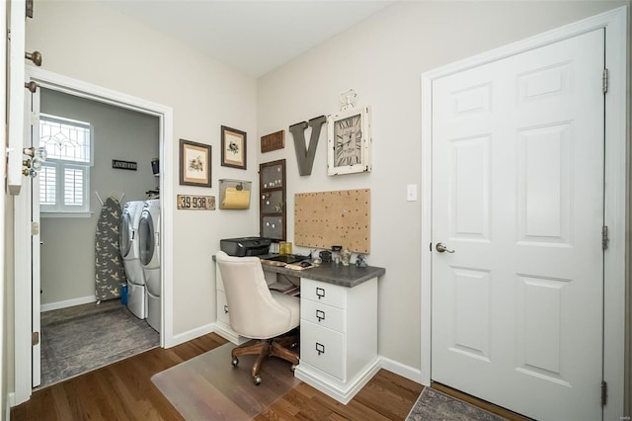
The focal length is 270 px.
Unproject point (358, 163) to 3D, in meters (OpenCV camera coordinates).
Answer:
(0.35, -0.38, 2.23)

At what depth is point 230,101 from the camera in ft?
9.57

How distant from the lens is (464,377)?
1771 mm

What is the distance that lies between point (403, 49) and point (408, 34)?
108 millimetres

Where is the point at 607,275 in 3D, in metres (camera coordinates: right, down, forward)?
(1.47, 0.33, 1.37)

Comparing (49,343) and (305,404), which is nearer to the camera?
(305,404)

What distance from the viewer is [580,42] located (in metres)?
1.44

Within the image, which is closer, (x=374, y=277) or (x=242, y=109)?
(x=374, y=277)

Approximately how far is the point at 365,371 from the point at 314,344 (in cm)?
43

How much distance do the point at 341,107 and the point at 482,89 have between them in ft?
3.48

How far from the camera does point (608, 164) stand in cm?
136

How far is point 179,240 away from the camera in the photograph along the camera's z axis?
249 centimetres

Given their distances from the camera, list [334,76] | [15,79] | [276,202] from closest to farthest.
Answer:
[15,79]
[334,76]
[276,202]

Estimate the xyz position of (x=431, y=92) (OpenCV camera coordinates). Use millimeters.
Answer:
(801, -822, 1899)

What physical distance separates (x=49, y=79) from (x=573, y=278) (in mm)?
3402

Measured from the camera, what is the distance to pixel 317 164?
2.55 m

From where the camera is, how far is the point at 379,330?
7.01ft

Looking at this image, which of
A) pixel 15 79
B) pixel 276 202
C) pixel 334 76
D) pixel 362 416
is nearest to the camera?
pixel 15 79

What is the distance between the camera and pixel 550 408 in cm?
151

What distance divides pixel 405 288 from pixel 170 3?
280 centimetres

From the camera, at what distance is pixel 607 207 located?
4.48 feet

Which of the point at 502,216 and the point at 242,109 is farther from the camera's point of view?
the point at 242,109

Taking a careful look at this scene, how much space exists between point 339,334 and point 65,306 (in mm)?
3570
